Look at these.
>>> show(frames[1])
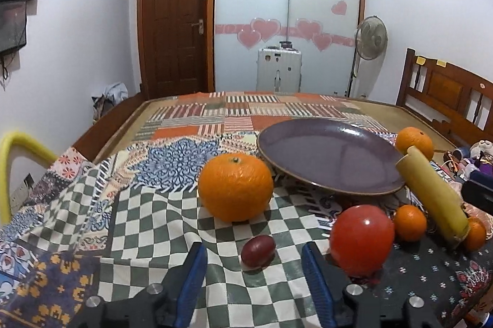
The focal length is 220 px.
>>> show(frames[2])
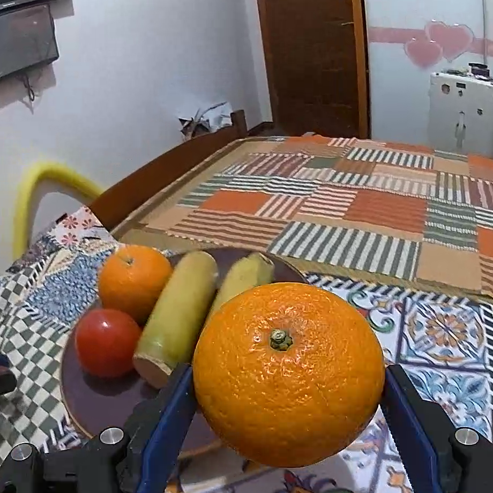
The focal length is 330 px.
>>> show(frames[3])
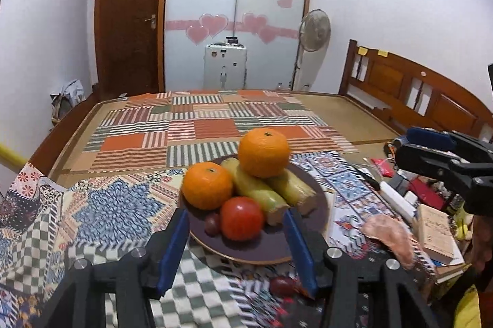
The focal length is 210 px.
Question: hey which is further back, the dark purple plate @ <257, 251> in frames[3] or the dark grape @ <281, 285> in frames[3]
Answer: the dark purple plate

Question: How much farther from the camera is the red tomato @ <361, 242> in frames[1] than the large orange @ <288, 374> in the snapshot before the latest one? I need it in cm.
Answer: 3.1 centimetres

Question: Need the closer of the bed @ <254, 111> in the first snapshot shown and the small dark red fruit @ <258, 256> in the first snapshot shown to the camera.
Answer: the small dark red fruit

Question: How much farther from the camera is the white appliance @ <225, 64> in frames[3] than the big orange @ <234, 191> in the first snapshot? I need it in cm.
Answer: 148.9 centimetres

